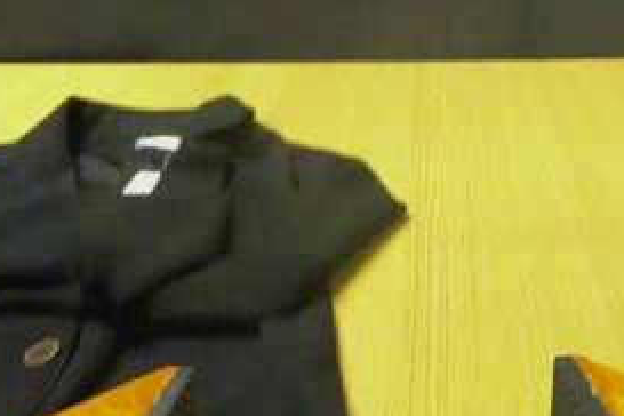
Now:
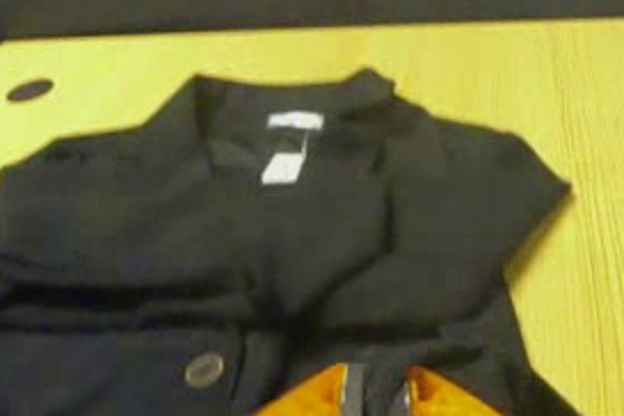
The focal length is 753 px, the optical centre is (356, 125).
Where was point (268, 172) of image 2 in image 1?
[128, 186]
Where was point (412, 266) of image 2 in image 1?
[241, 268]
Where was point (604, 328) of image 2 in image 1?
[419, 334]
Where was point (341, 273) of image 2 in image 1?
[174, 271]
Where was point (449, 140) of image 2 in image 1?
[295, 162]
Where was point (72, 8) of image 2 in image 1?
out of view
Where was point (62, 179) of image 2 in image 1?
out of view
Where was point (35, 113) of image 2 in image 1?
out of view
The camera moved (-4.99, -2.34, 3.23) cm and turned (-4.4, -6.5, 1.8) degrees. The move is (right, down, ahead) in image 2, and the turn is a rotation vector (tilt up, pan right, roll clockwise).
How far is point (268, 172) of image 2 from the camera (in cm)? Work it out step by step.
Match in image 1: (128, 186)
Lens distortion: too large to triangulate
Estimated depth: about 55.3 cm
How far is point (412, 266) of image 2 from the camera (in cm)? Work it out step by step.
Match in image 1: (241, 268)
Lens distortion: too large to triangulate
Estimated depth: about 42.7 cm
